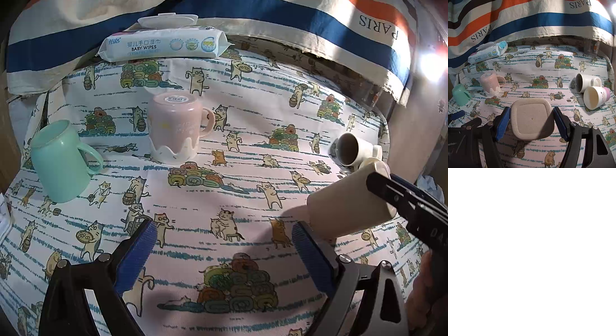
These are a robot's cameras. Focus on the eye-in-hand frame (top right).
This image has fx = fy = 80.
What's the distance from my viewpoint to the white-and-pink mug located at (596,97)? 18.5cm
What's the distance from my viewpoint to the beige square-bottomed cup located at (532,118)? 10.1cm
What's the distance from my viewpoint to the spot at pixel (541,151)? 13.4cm
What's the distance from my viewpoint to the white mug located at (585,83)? 25.1cm
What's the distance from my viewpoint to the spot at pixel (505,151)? 13.4cm
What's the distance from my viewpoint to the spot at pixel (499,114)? 23.7cm
